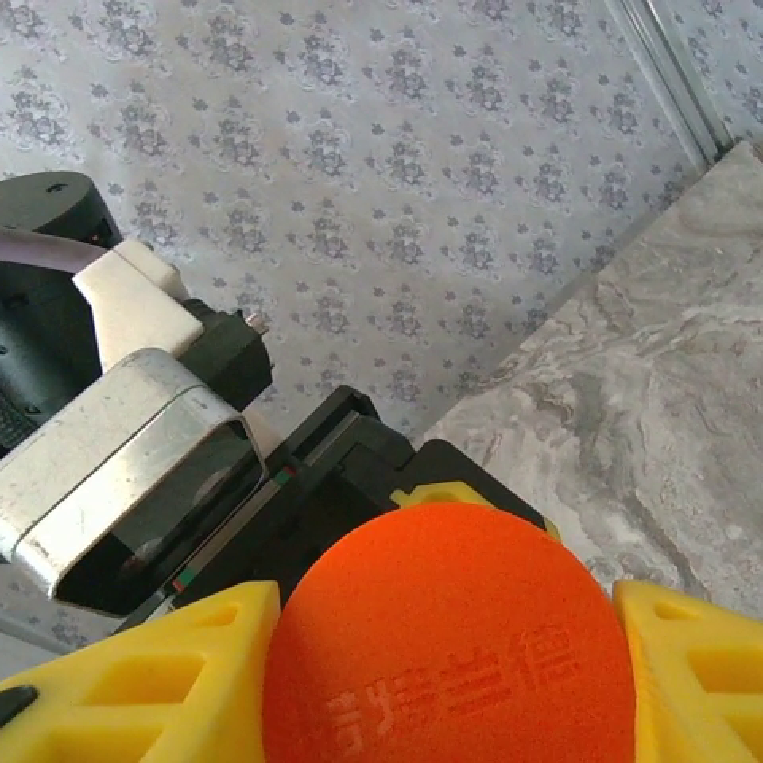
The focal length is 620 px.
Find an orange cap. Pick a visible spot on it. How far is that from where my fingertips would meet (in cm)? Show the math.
Where the fingertips would meet: at (444, 617), depth ~ 9.3 cm
Orange cap: at (447, 636), depth ~ 8.0 cm
Forward = object depth - fingertip depth = 8.0 - 9.3 = -1.3 cm
Right of the fingertips ~ 0.0 cm
Down from the fingertips ~ -0.3 cm
Total distance = sqrt(forward**2 + right**2 + down**2) = sqrt((-1.3)**2 + 0.0**2 + (-0.3)**2) = 1.3 cm
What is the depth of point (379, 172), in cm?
66.5
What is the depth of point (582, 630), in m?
0.08
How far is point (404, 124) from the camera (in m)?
0.65
